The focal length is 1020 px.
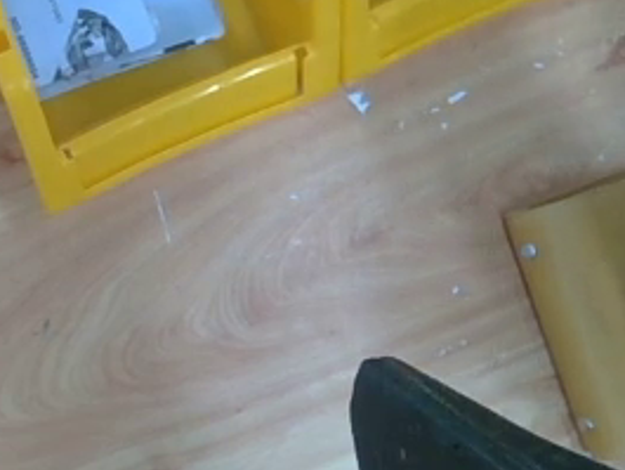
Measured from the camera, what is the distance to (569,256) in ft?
1.459

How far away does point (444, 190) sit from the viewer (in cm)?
43.9

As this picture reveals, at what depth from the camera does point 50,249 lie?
15.23 inches

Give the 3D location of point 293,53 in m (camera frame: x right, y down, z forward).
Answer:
(-0.008, -0.065, 0.374)

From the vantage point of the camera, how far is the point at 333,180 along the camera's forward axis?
424 millimetres

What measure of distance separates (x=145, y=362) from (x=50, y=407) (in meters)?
0.041

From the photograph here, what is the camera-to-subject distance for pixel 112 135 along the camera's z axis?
35.4 centimetres

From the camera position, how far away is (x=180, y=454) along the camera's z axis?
39.9 centimetres

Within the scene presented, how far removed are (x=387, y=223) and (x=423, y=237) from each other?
0.016m

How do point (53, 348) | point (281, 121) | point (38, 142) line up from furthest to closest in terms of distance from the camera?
1. point (281, 121)
2. point (53, 348)
3. point (38, 142)

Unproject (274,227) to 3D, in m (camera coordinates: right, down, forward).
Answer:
(-0.016, -0.003, 0.416)

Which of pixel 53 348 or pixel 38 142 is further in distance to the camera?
pixel 53 348

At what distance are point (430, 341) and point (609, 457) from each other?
0.281 feet

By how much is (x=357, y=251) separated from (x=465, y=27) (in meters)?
0.104

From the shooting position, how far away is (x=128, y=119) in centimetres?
35.6

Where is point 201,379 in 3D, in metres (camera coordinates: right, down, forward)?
(-0.044, 0.057, 0.403)

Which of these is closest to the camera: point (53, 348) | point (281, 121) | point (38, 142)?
point (38, 142)

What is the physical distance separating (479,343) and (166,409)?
0.430ft

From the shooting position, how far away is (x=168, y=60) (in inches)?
15.64

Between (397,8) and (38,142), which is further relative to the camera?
(397,8)

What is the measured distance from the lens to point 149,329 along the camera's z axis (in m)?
0.398

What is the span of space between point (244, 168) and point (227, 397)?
91mm
